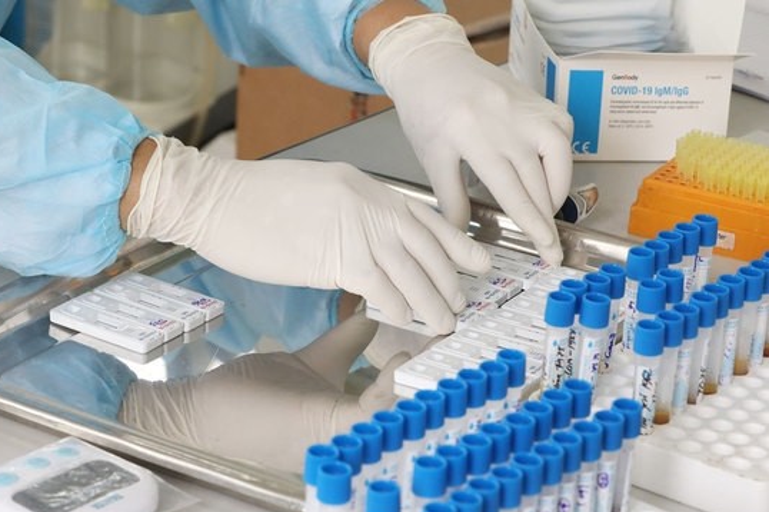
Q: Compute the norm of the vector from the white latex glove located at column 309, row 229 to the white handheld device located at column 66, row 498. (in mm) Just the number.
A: 256
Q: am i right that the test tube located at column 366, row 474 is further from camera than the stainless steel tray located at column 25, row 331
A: nope
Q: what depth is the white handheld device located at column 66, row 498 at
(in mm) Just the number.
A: 1025
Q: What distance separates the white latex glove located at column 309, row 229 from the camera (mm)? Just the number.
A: 1210
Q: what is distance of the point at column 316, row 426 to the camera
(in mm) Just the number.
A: 1114
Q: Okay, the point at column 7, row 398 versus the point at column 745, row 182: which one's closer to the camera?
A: point at column 7, row 398
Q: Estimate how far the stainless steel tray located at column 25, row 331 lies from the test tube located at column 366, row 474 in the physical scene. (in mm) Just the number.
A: 319
